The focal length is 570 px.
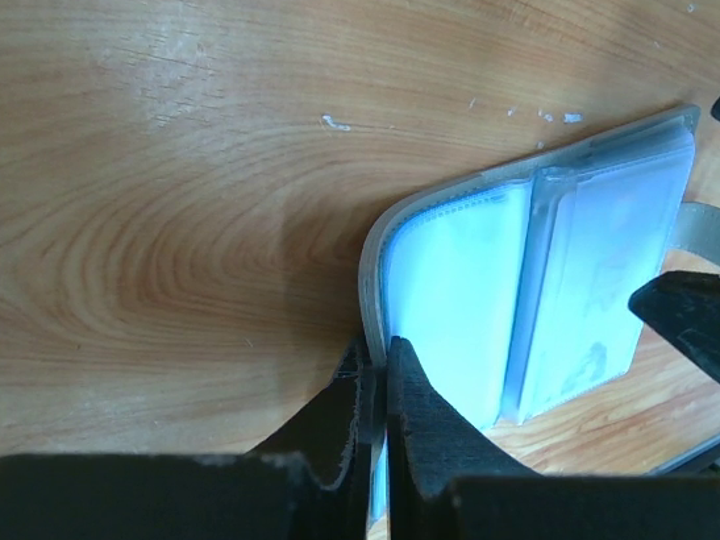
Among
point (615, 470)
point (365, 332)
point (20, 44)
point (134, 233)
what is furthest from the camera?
point (615, 470)

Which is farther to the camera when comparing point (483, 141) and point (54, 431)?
point (483, 141)

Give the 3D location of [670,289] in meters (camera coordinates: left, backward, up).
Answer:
(-0.066, -0.118, -0.004)

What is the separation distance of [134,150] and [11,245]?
0.025m

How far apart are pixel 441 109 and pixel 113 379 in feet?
0.299

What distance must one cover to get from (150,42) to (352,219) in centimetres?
5.6

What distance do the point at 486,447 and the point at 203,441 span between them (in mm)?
82

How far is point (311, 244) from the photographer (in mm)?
127

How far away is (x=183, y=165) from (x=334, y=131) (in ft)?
0.103

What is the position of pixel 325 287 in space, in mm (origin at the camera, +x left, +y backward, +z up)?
(8, -135, -4)

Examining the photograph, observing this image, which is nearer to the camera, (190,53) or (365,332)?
(190,53)

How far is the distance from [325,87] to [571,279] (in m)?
0.103

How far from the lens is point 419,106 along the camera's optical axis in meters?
0.127

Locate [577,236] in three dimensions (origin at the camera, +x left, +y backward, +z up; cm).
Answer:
(-6.4, -16.6, 1.0)

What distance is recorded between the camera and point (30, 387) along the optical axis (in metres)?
0.106

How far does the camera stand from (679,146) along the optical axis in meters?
0.175

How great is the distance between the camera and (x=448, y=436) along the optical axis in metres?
0.083

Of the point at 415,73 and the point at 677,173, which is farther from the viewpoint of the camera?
the point at 677,173

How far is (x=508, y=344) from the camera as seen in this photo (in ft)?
0.590

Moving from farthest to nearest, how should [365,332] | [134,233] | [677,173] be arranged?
[677,173] > [365,332] > [134,233]

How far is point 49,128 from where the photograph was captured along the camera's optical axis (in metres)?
0.089

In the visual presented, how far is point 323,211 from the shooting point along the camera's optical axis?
0.411 feet

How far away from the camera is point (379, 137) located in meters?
0.125
